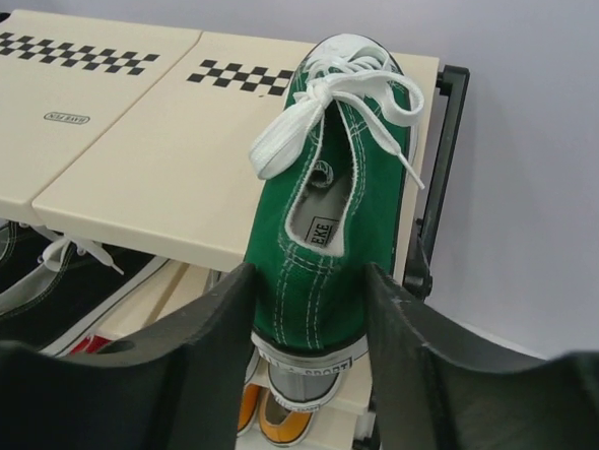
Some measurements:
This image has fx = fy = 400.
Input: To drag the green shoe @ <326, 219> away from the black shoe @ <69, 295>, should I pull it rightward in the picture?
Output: yes
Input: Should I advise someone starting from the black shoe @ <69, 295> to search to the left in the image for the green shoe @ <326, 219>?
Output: no
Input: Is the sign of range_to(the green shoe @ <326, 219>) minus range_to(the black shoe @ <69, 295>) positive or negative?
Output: negative
